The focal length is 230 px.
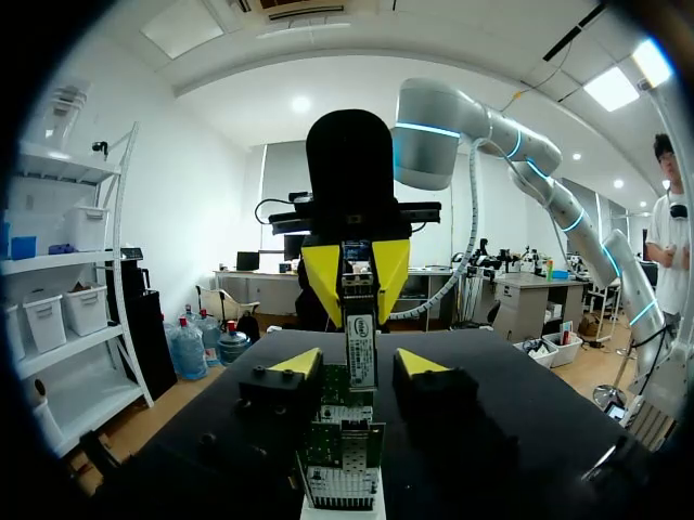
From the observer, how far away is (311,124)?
2.430 metres

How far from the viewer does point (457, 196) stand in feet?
9.405

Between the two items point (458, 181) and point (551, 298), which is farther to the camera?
point (458, 181)

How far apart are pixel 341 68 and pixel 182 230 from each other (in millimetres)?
2144

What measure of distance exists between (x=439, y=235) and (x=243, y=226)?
9.137ft

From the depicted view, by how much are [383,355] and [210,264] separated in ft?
8.473

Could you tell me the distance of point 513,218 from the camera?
8.985ft

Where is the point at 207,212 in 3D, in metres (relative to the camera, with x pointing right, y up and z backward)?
(-1.765, 0.611, -2.211)

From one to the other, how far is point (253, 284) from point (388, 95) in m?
2.961

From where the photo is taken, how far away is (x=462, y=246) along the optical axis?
2.853m

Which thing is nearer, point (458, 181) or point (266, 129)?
point (266, 129)

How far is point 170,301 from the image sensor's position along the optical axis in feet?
5.309

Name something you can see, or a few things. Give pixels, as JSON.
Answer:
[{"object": "optical module", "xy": [362, 337]}]

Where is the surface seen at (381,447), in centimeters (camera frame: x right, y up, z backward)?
(1.5, -11.5, -10.9)

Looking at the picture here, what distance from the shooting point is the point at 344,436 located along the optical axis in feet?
0.325

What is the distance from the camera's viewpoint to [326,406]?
0.600 ft

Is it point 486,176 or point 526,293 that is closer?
point 526,293

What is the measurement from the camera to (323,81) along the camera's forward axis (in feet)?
5.196
